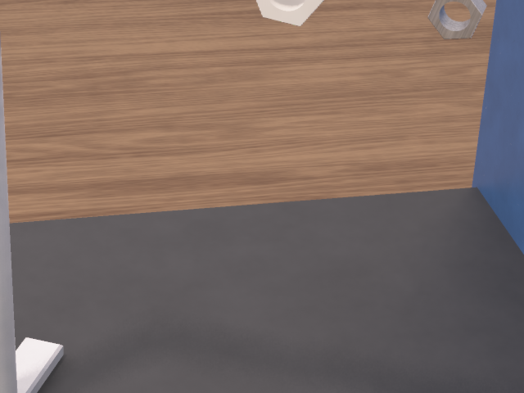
Question: how far between the nut seen at (453, 27) and the point at (142, 181)
A rough figure will do. Tell me briefly.
Answer: My estimate is 231 cm.

Question: i need the depth for the nut seen at (453, 27)
A rough figure will do. Tell me briefly.
Answer: Depth: 80 cm.

Question: Estimate depth: the point at (431, 55). A rough figure will do. Tell me briefly.
Answer: Approximately 369 cm.

